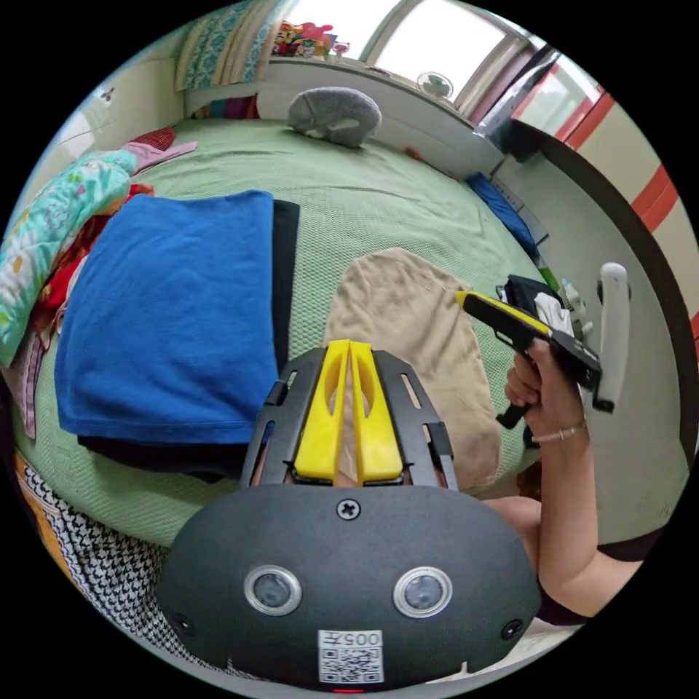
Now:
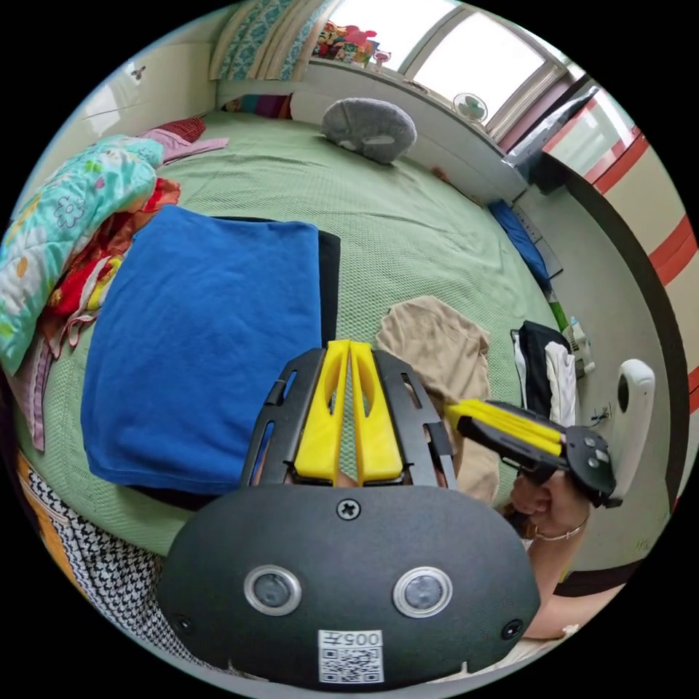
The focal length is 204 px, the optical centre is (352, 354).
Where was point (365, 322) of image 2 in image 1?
[328, 277]
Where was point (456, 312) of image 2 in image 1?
[429, 263]
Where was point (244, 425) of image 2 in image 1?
[188, 363]
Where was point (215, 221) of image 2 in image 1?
[179, 202]
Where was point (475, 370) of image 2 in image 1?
[457, 323]
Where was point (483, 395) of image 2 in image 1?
[470, 349]
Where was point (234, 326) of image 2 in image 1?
[187, 277]
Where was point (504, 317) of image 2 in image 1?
[487, 275]
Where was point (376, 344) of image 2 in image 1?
[340, 297]
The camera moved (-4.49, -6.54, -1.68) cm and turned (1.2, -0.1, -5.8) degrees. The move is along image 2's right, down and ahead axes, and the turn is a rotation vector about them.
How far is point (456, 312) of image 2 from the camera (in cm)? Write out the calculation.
In image 1: (429, 263)
Lens distortion: too large to triangulate
Estimated depth ≈ 40.7 cm
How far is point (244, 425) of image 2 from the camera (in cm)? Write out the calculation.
In image 1: (188, 363)
Lens distortion: too large to triangulate
Estimated depth ≈ 15.8 cm
